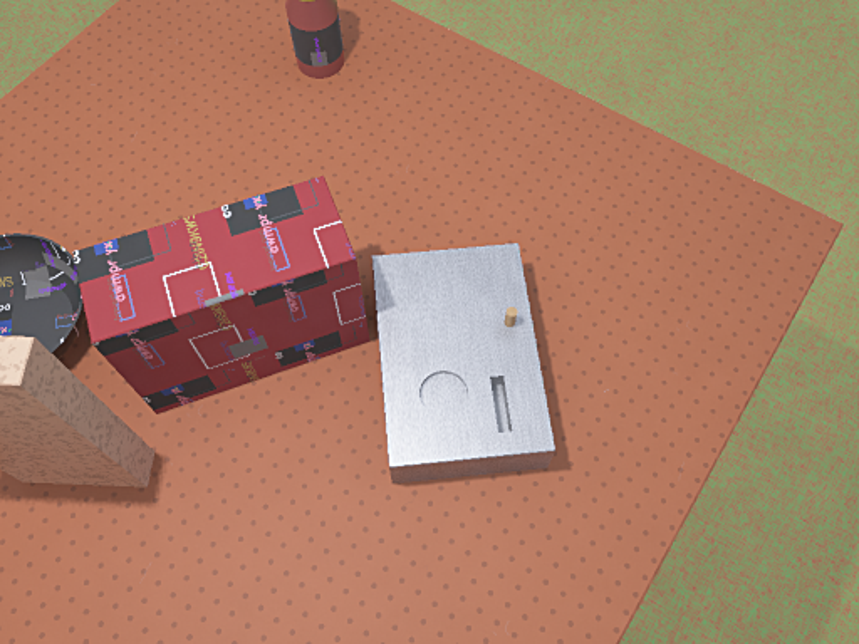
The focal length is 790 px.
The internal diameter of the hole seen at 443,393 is 3.2 cm.
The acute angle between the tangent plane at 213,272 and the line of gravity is 90°.
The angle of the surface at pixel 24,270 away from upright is 47°.
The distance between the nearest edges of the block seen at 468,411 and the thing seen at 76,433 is 16.2 cm.
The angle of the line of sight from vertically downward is 26°.
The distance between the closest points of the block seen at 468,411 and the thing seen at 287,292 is 0.7 cm.
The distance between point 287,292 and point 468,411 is 14.1 cm.
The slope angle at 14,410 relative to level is 90°.
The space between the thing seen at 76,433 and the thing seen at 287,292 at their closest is 2.7 cm.
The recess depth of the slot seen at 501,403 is 1.6 cm.
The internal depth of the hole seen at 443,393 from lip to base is 0.5 cm.
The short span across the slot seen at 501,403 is 0.9 cm.
